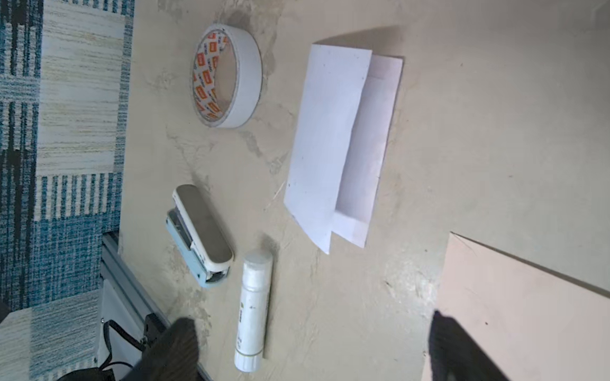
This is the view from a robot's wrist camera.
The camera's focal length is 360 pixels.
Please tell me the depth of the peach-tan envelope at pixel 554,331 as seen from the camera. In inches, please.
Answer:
7.1 in.
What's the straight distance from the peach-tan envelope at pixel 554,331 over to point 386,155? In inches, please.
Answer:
4.8 in.
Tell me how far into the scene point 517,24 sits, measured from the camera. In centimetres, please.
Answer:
17.0 cm.
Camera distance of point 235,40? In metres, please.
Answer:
0.304 m.
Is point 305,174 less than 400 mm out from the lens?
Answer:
Yes.
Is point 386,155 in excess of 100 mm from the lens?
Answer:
Yes.
